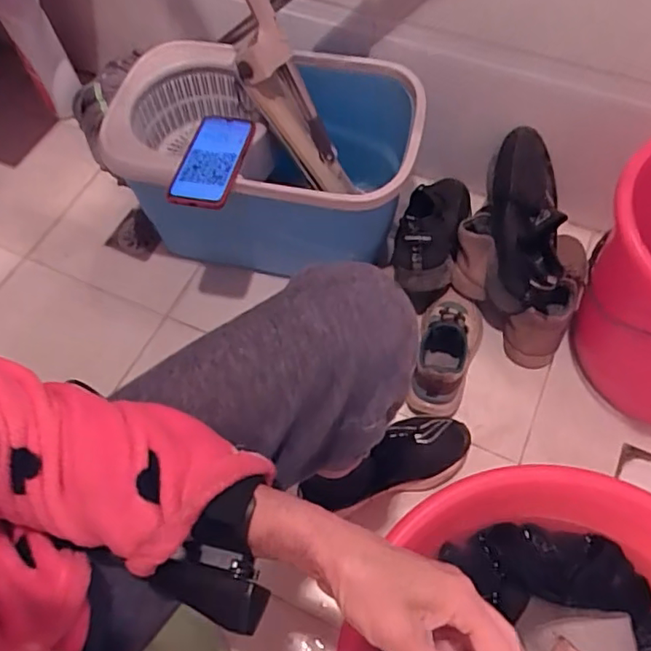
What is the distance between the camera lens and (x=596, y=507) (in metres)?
0.707

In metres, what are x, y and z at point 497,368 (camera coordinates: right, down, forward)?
(0.278, 0.069, 0.942)

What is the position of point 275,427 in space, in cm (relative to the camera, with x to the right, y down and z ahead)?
(-3.4, 7.0, 40.1)

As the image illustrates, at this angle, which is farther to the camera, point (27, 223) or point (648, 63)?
point (27, 223)

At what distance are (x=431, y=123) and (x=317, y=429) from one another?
2.631 feet

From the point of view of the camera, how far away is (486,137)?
1.035 m

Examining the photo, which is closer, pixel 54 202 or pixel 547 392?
pixel 547 392

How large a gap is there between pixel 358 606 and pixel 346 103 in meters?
0.853

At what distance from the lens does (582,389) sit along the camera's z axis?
90.8 centimetres

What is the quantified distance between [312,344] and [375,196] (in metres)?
0.426

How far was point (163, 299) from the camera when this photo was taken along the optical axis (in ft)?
3.361

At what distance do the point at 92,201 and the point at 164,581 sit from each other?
3.092ft

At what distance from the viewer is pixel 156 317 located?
1.034 metres

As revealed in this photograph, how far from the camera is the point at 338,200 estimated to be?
781mm

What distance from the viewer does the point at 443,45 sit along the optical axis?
2.953ft

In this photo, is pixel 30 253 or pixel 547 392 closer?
pixel 547 392

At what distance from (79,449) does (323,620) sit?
529mm

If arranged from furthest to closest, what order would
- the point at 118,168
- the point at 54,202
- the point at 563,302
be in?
the point at 54,202 > the point at 563,302 > the point at 118,168

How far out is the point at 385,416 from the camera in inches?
16.71

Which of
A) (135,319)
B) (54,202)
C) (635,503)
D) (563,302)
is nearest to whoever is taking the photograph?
(635,503)

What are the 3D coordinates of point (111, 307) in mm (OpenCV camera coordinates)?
(-386, -32, 1050)

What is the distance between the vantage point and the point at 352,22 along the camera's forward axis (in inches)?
36.50

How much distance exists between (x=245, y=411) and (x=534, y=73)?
2.492 ft
